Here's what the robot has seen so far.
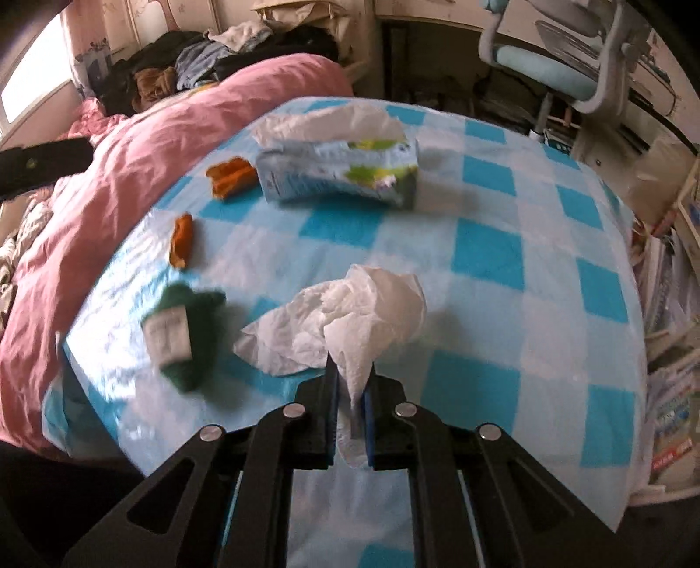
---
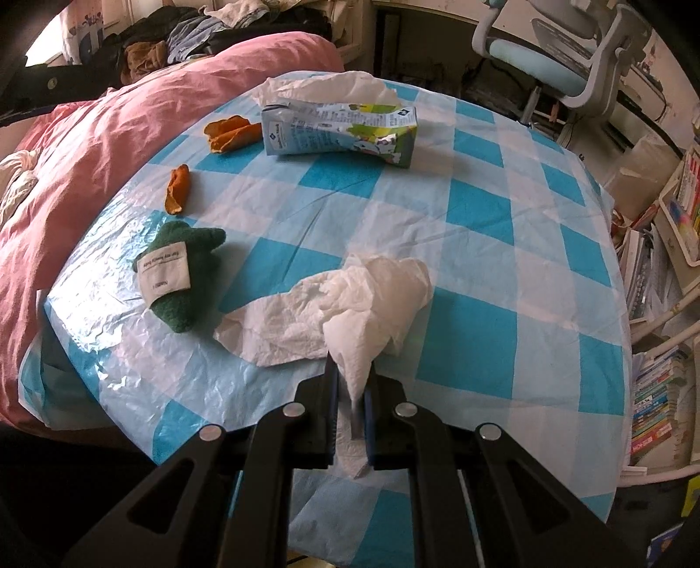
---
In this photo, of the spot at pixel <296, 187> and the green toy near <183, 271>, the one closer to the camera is the green toy near <183, 271>.
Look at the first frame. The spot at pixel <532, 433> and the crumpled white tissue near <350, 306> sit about 0.12 meters from each other.
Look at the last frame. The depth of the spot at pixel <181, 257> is 0.13 meters.
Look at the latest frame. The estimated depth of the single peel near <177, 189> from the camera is 0.17 meters.
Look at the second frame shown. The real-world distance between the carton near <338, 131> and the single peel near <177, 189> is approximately 0.13 meters.
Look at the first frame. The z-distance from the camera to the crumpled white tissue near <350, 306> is 0.12 meters.
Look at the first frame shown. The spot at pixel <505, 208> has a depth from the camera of 0.20 meters.
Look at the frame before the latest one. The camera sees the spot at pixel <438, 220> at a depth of 0.19 meters.
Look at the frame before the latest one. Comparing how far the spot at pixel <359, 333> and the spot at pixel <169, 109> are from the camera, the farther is the spot at pixel <169, 109>.
